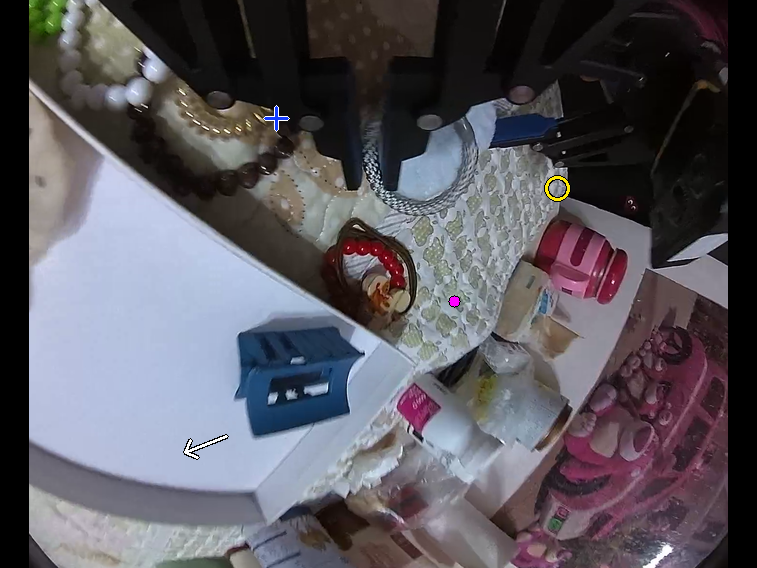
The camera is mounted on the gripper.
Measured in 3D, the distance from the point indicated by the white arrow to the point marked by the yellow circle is 45.8 centimetres.
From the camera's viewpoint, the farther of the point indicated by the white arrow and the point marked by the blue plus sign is the point indicated by the white arrow.
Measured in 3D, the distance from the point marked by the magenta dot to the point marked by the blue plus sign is 20.3 centimetres.
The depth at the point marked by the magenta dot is 25.4 centimetres.
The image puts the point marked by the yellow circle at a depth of 31.4 centimetres.
